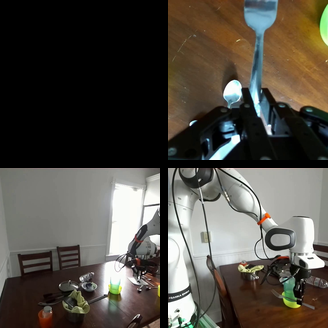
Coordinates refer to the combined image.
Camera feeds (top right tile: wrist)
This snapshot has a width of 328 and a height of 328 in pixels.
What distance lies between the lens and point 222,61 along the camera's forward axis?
0.975 feet

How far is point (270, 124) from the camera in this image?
5.56 inches

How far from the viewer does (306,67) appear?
322 millimetres

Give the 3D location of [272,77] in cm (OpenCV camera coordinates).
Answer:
(4.6, -0.4, 32.1)

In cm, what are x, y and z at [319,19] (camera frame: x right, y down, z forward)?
(11.7, -10.1, 29.0)

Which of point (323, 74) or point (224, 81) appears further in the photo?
point (323, 74)

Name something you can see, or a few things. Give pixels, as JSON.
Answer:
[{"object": "silver fork", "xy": [259, 46]}]

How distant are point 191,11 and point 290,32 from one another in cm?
17.0

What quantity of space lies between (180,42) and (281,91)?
214 millimetres

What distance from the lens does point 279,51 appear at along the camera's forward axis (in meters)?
0.303

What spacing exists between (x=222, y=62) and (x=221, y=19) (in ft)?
0.249

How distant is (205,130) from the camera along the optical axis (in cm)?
9.6

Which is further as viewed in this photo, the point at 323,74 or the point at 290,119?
the point at 323,74

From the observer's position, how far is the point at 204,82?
30.8 centimetres

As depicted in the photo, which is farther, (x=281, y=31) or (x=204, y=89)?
(x=204, y=89)

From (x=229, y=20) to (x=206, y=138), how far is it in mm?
223

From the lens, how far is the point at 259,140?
84mm

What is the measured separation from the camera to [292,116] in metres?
0.112
